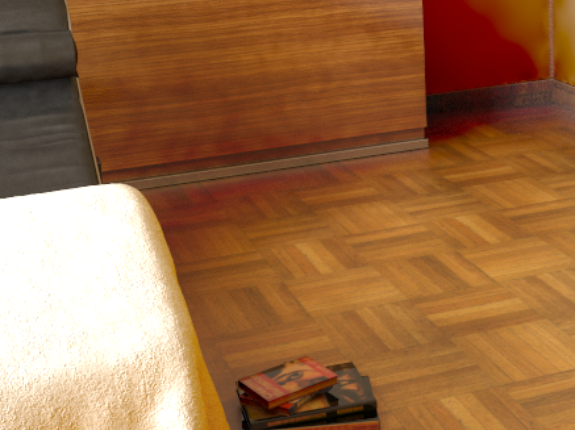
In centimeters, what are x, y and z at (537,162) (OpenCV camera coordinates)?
(89, -18, 415)

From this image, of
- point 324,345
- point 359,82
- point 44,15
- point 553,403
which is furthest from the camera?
point 359,82

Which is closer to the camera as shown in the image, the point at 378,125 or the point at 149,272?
the point at 149,272

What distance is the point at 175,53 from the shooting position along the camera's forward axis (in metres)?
4.01

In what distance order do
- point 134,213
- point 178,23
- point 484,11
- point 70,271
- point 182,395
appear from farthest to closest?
point 484,11
point 178,23
point 134,213
point 70,271
point 182,395

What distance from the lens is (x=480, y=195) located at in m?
3.84

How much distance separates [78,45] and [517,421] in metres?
2.11

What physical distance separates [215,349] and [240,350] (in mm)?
62

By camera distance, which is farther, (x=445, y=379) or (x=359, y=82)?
(x=359, y=82)

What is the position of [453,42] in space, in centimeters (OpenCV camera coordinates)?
(69, -71, 479)

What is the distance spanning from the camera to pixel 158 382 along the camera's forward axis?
2028mm

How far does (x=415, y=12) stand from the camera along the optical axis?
422cm

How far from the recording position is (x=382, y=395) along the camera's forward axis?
103 inches

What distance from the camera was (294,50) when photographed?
163 inches

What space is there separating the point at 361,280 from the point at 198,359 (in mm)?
1200

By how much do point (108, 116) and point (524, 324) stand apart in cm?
173

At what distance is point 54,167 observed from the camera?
301 cm

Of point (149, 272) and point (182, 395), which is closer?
point (182, 395)

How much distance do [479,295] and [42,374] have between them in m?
1.41

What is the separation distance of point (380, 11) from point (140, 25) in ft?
2.90

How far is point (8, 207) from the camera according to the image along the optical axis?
2.33 m

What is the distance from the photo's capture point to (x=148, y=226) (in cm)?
228

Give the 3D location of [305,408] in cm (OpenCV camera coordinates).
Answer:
(4, 39, 249)
